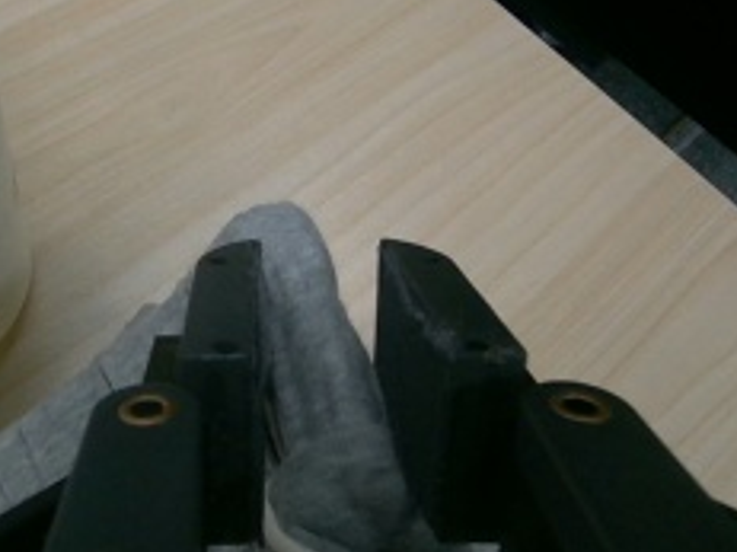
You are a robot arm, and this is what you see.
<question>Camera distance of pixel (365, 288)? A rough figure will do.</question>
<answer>It's about 22 cm away.</answer>
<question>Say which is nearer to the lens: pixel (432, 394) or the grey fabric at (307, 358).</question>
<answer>Pixel (432, 394) is nearer the lens.</answer>
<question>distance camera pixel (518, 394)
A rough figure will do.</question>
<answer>Somewhere near 8 cm.</answer>
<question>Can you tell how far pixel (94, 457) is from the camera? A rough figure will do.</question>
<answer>It's roughly 6 cm from the lens.</answer>
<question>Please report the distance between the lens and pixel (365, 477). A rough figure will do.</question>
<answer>Somewhere near 10 cm.</answer>
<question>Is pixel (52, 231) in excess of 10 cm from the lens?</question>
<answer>Yes.</answer>
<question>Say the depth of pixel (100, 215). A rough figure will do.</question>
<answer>Around 21 cm.</answer>
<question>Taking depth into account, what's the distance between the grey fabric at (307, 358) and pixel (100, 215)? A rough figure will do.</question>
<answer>Best guess: 12 cm.</answer>
